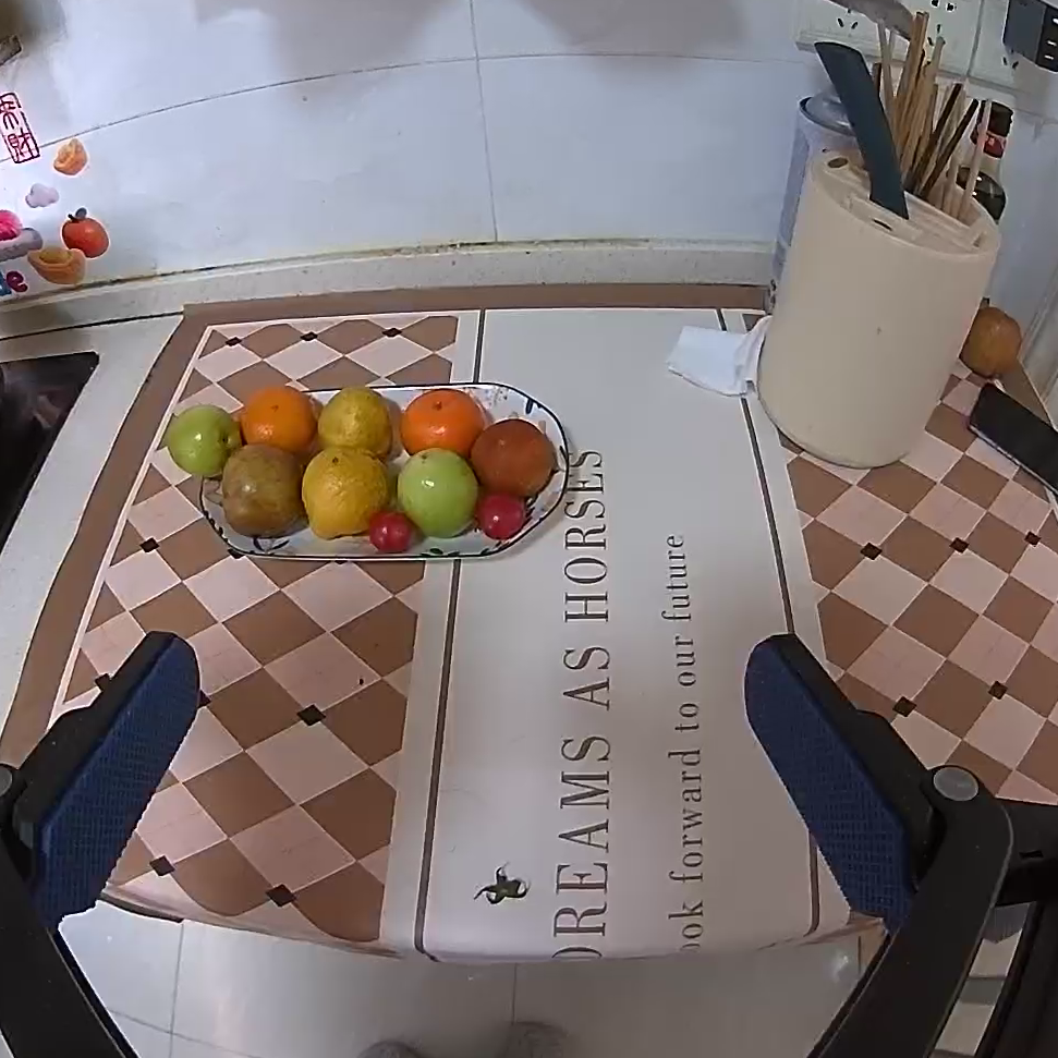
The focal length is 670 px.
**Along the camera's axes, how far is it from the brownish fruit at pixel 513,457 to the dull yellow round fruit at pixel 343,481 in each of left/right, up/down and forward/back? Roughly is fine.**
Left 110 millimeters, down 15 millimeters, back 12 millimeters.

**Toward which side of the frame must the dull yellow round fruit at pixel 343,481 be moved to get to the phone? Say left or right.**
Right.

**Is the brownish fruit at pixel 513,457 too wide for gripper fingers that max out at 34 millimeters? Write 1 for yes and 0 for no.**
1

